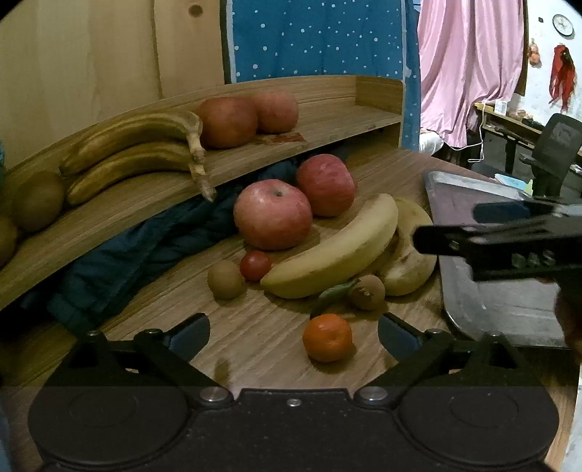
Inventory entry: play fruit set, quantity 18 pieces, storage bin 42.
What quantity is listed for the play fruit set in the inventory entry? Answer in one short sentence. The listed quantity is 18 pieces.
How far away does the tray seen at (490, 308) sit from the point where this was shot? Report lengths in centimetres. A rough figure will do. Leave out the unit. 18
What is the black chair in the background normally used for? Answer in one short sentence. It is normally used for sitting on.
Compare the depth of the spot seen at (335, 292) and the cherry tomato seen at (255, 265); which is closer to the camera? spot seen at (335, 292)
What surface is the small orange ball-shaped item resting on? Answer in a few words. A wooden tabletop
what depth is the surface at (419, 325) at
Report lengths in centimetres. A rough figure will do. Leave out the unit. 17
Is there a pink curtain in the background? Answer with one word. Yes
